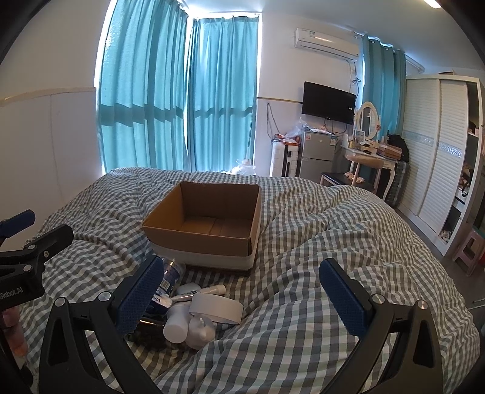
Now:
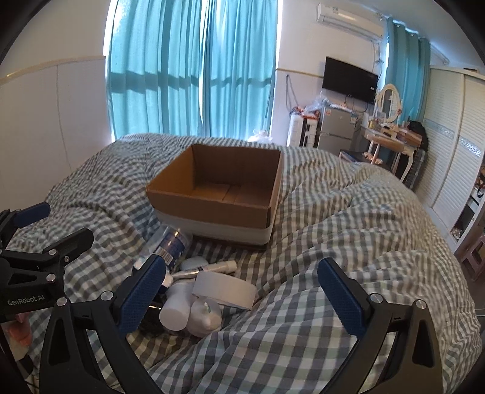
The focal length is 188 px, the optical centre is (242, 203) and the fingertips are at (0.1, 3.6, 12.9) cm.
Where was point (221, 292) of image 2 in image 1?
[214, 309]
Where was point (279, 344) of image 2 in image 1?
[263, 346]
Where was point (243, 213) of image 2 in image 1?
[227, 244]
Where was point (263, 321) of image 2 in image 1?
[250, 330]
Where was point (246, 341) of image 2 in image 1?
[237, 345]
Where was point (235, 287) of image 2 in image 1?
[225, 305]
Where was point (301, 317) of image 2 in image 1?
[280, 324]
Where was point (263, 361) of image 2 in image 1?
[251, 360]
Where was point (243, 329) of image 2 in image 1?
[234, 337]
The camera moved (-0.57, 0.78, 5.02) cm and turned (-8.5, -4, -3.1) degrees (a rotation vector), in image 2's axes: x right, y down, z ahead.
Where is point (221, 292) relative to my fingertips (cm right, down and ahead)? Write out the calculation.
Same point in image 1: (214, 309)
Lens distortion: too large to triangulate
Depth: about 20.0 cm
Right of the camera: about -2.4 cm
Down from the camera: about 10.4 cm
From the fingertips = (right, down, depth) - fingertips = (-2.4, 10.4, 20.0) - (0.1, 3.6, 12.9) = (-2.5, 6.8, 7.1) cm
Would the fingertips close on that exact spot? no
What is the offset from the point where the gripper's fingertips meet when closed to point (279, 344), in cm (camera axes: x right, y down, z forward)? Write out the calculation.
Same point in image 1: (263, 346)
Lens distortion: too large to triangulate
Depth: about 12.1 cm
Right of the camera: about 3.1 cm
Down from the camera: about 11.8 cm
From the fingertips = (right, down, depth) - fingertips = (3.1, 11.8, 12.1) - (0.1, 3.6, 12.9) = (3.0, 8.2, -0.8) cm
Would the fingertips close on that exact spot? no
